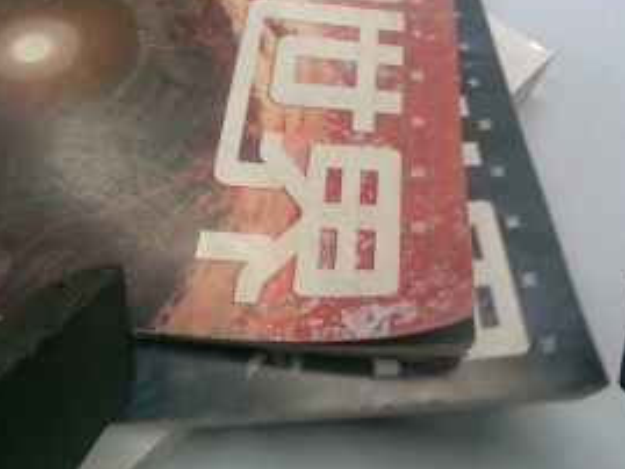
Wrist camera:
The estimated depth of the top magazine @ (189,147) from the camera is 114 mm.
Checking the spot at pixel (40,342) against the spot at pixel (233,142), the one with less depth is the spot at pixel (40,342).
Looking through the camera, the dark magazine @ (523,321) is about 99 mm away.
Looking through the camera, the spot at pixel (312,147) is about 113 mm away.
